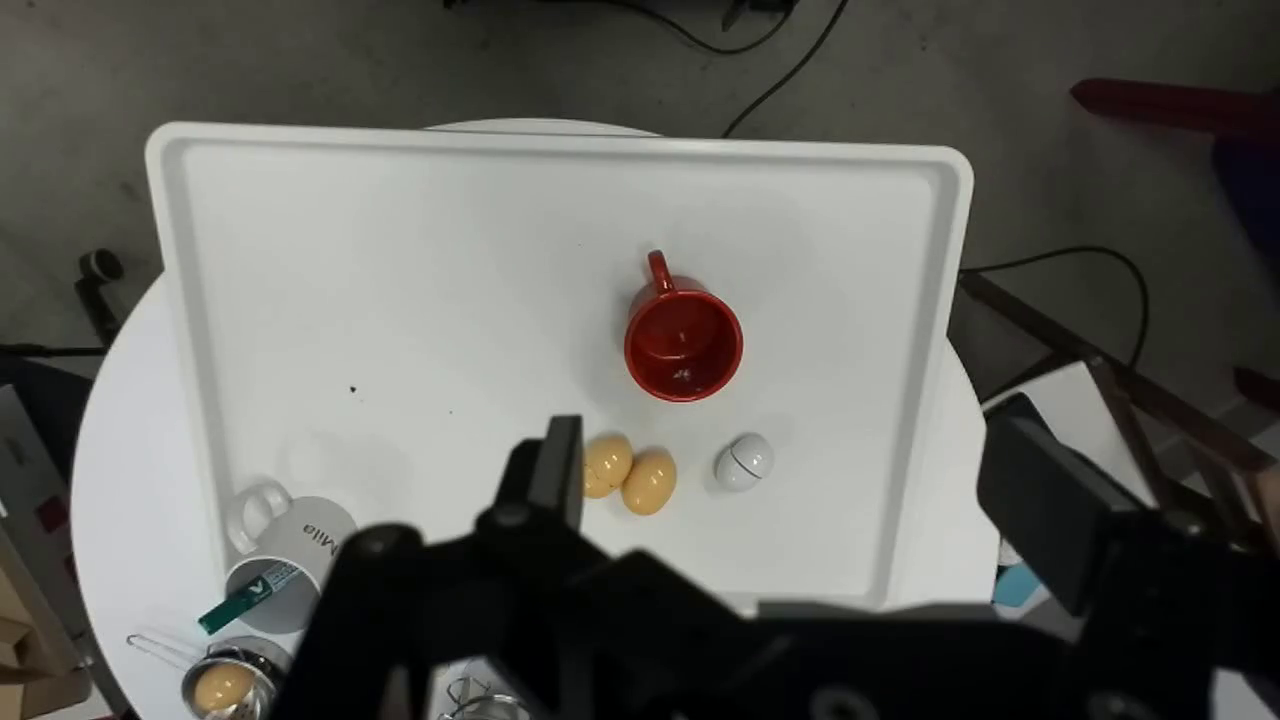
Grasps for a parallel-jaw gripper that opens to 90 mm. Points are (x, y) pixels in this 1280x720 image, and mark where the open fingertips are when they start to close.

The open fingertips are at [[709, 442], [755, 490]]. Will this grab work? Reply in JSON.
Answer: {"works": true}

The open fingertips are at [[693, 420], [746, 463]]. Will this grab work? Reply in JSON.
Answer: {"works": false, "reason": "finger_hits_object"}

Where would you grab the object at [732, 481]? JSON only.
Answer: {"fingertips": [[714, 436], [774, 476]]}

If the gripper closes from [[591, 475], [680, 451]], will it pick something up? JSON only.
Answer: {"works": true}

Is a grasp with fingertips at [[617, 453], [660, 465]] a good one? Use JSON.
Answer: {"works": false, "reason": "too_narrow"}

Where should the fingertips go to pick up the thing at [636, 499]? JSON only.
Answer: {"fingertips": [[621, 505], [646, 439]]}

